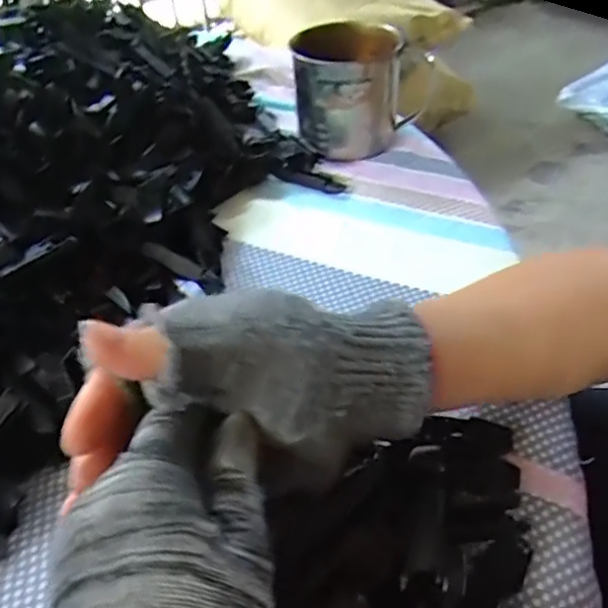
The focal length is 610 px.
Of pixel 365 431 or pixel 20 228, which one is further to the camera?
pixel 20 228

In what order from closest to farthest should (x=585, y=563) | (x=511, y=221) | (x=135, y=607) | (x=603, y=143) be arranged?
(x=135, y=607) → (x=585, y=563) → (x=511, y=221) → (x=603, y=143)

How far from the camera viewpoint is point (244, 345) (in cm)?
20.9

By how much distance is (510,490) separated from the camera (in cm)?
30.0

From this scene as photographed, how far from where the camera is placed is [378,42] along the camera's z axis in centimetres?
53.8

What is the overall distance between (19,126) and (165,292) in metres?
0.150

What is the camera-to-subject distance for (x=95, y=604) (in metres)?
0.173

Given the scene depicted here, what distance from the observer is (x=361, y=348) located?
23.7 centimetres

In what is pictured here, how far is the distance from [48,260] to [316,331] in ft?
0.726

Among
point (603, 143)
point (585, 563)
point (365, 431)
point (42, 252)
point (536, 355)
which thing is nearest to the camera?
point (365, 431)

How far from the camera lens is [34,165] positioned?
416mm

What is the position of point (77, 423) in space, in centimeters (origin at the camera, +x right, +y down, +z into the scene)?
(-8.0, 4.2, 21.6)

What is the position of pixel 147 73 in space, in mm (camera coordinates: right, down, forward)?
(-130, -192, 507)

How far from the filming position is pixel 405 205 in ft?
1.559

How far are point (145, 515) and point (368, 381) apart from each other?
98 mm

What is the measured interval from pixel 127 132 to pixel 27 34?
0.372 feet

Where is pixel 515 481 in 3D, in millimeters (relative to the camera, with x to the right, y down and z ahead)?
(105, 88, 301)

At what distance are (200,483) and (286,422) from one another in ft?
0.130

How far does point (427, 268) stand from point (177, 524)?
35.3 cm

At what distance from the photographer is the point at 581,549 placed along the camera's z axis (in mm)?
282

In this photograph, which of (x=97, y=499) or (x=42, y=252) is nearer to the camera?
(x=97, y=499)

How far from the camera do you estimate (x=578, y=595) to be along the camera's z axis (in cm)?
26.6

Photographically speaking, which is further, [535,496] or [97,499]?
[535,496]
